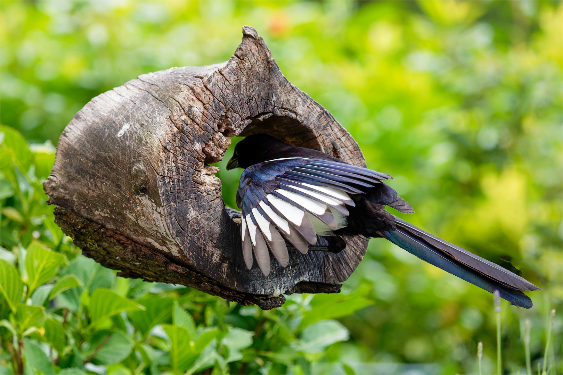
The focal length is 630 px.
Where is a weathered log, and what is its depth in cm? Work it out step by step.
Location: (174, 183)
Opposite edges: (53, 174), (364, 165)
Size in pixels = √((364 - 53)² + (174 - 165)²) = 311 px
Actual size ≈ 40.0 cm
Depth = focal length × actual size / size in pixels = 630 × 40.0 / 311 = 81.0 cm
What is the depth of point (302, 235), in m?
0.72
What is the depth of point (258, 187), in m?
0.82
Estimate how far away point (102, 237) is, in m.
0.82
